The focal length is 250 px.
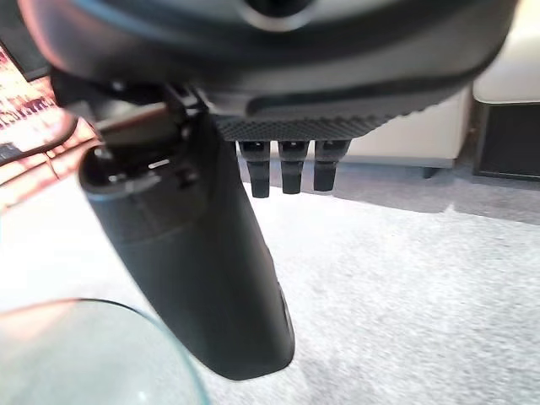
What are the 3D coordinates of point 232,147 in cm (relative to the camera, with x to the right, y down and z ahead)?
(-0.9, -1.7, 6.7)

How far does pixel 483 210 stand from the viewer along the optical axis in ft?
1.904

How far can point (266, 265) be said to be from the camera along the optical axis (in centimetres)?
7.7

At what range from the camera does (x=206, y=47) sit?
0.135 ft

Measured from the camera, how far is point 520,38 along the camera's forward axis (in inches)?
16.54

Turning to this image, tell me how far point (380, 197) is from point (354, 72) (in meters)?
0.753

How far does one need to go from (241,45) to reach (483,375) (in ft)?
1.653

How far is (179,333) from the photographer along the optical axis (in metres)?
0.076

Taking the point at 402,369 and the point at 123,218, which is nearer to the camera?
the point at 123,218

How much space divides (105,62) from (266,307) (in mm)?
72

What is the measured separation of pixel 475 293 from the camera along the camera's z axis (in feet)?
1.435

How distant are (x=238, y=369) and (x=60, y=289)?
1.089 m

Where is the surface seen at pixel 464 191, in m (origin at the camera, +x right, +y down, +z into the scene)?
(0.502, -0.047, 0.645)

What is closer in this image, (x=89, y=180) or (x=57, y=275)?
(x=89, y=180)

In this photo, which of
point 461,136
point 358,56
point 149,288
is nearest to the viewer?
point 358,56

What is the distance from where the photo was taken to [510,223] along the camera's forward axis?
533 millimetres

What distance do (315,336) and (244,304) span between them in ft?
1.488

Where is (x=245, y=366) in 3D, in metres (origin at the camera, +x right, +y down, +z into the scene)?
(-0.008, 0.053, 0.086)

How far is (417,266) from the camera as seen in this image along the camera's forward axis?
515mm

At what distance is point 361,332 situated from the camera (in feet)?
1.467

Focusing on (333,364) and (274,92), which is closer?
(274,92)

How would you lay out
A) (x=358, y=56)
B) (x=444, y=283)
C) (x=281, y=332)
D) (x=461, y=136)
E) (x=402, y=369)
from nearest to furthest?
(x=358, y=56) → (x=281, y=332) → (x=402, y=369) → (x=444, y=283) → (x=461, y=136)

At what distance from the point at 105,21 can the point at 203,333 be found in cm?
7.5
